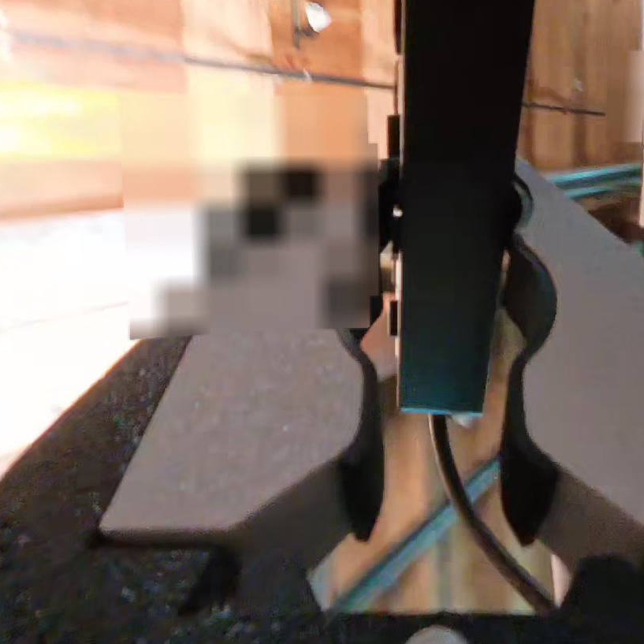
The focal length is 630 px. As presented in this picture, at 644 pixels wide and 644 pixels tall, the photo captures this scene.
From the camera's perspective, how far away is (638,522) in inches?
2.47

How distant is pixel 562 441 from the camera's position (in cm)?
7.1

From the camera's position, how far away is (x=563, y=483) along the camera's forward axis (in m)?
0.07

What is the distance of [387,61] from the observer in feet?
11.50

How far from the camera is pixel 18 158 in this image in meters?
2.38

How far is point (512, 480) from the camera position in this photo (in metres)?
0.08
